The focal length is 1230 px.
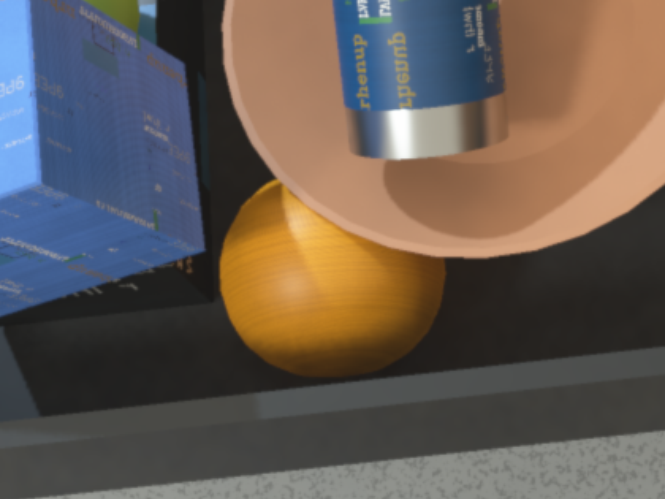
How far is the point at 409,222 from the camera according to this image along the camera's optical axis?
0.402 m

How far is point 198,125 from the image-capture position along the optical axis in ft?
1.634

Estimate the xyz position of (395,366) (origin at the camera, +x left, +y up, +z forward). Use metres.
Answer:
(-0.024, -0.045, 0.470)

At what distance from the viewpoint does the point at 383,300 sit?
408 mm

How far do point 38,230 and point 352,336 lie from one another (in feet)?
0.370

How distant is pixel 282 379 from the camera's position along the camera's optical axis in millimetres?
477

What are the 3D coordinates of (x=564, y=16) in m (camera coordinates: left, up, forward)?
(-0.081, 0.082, 0.426)

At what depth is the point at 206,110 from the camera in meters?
0.515

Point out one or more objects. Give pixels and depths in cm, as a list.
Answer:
- plate (580, 45): 42.1 cm

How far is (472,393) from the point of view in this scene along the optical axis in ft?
1.128

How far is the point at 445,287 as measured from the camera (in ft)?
1.558

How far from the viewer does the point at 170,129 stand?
383mm
